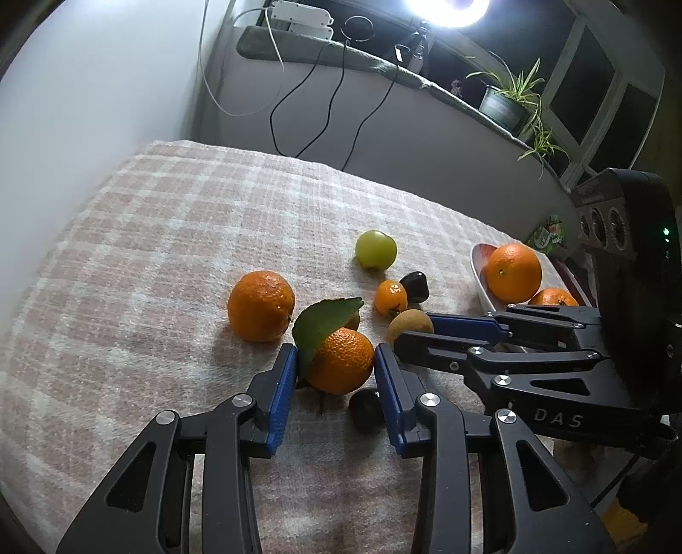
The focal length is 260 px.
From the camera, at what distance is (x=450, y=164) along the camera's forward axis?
2.015ft

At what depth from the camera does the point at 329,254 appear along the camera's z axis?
0.214 meters

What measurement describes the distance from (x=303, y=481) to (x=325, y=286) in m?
0.130

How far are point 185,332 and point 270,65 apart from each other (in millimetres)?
544

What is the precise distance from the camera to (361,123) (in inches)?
20.18

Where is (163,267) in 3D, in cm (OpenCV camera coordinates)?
(-11.5, -1.0, 14.7)

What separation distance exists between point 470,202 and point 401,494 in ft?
2.646

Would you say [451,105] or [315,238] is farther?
[451,105]

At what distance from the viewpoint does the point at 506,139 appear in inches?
21.51

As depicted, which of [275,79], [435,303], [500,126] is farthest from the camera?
[500,126]

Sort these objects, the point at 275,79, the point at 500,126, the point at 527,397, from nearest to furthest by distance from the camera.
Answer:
the point at 527,397
the point at 275,79
the point at 500,126

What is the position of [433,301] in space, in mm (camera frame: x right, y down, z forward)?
(86, 16, 220)

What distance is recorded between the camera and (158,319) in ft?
0.407

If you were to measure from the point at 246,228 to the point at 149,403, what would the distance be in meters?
0.149

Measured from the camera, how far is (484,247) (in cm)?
26.6

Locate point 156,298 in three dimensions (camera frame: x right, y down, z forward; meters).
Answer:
(-0.109, 0.009, 0.132)

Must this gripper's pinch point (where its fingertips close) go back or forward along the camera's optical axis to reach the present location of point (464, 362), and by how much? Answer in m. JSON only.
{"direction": "back", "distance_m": 0.023}

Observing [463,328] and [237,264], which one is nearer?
[463,328]

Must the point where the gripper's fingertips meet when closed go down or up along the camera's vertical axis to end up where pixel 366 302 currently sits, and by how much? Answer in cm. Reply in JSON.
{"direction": "up", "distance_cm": 2.1}

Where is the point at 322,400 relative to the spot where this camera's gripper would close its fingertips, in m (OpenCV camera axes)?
(-0.007, 0.028, 0.000)

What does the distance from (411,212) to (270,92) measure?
40.5 centimetres

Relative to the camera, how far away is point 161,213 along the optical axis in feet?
0.581

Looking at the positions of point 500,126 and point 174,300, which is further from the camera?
point 500,126

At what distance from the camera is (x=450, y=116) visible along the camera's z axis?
50.8cm

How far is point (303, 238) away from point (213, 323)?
0.357 feet

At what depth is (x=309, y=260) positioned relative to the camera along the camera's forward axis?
201 millimetres

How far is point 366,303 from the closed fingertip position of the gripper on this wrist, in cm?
6.8
